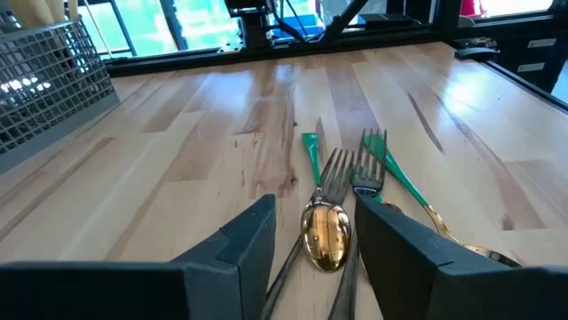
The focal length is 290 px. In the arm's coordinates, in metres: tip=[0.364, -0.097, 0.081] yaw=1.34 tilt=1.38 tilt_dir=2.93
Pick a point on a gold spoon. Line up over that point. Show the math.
Gold spoon: at (326, 236)
Going straight down, the gripper lands: below the image
Offset right in the image ≈ 0.009 m
Offset up in the image ≈ 0.054 m
Image right, in the arm's axes = (cos(yaw), sin(yaw)) = (cos(1.34), sin(1.34)) = (0.229, 0.973)
Image up, in the arm's axes = (-sin(yaw), cos(yaw)) = (-0.973, 0.229)
Move = offset right × image right + offset up × image up = 0.009 × (0.229, 0.973) + 0.054 × (-0.973, 0.229) = (-0.050, 0.021) m
Goal = tip + move = (0.364, -0.097) + (-0.050, 0.021) = (0.314, -0.076) m
Distance to move = √((-0.050)² + 0.021²) = 0.054 m
Lined up already (within 0.02 m)? 0.054 ≥ 0.02, so no
